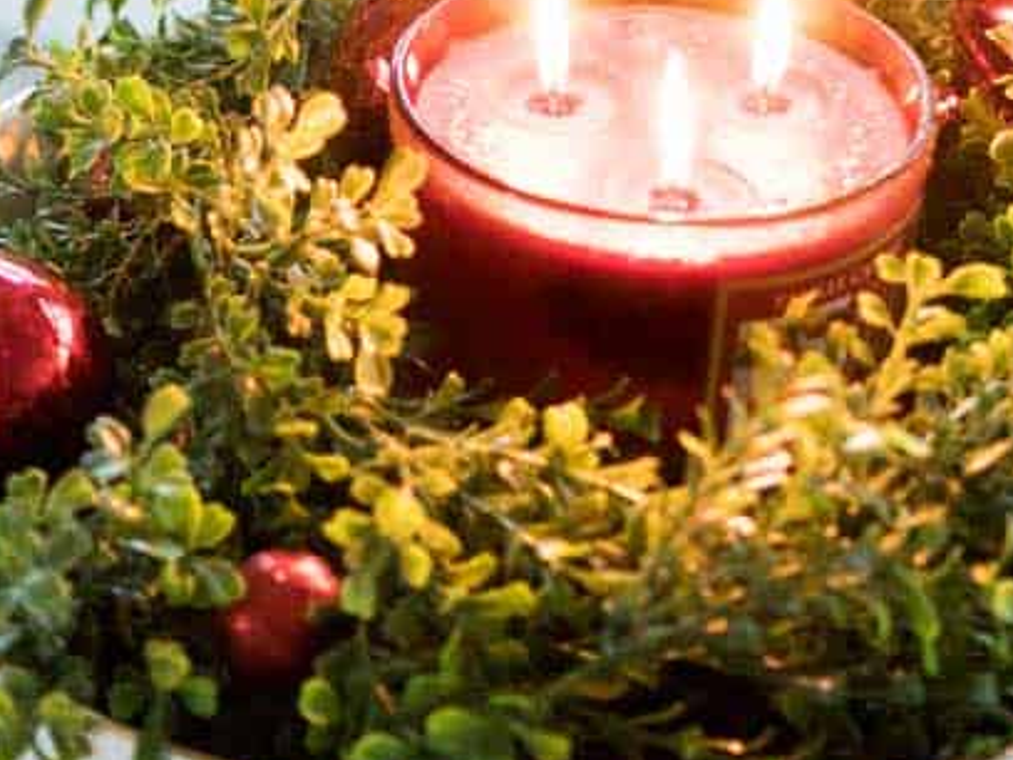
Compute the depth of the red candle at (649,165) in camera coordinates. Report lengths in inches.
It's roughly 33.2 inches from the lens.
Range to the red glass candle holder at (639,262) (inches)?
About 31.6 inches.
